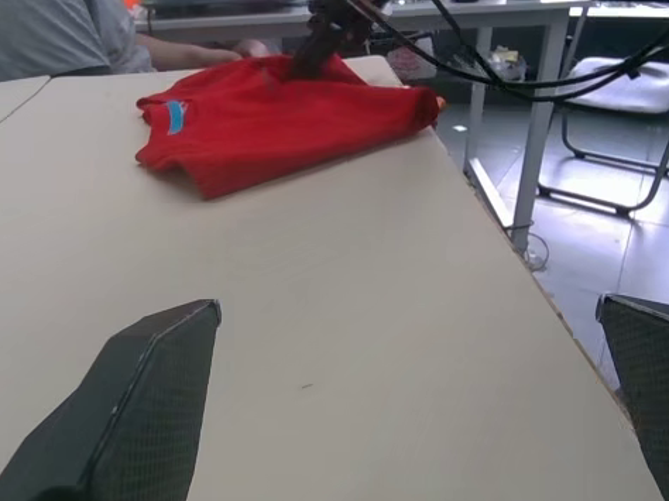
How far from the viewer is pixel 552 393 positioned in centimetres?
20.9

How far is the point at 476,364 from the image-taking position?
0.735 feet

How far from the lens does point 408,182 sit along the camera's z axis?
1.254 ft

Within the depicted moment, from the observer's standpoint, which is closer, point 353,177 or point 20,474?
point 20,474

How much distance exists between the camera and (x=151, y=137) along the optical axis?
457mm

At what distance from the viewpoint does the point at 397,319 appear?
25.1cm

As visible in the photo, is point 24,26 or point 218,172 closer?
point 218,172

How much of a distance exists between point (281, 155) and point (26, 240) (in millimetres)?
167

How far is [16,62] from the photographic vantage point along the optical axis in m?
0.873

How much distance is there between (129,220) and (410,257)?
0.584ft

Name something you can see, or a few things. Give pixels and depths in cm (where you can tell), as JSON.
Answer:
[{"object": "person", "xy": [10, 4], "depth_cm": 83.9}, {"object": "t-shirt", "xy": [275, 115]}]

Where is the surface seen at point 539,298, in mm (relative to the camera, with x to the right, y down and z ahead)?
(98, 23, 263)

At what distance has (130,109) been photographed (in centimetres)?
57.3

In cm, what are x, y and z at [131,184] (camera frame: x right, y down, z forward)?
(-14.4, -4.7, 40.2)

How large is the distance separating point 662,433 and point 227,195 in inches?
12.77

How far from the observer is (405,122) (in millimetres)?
448

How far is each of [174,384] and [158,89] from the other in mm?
632

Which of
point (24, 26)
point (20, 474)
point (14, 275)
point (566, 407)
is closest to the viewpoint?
point (20, 474)
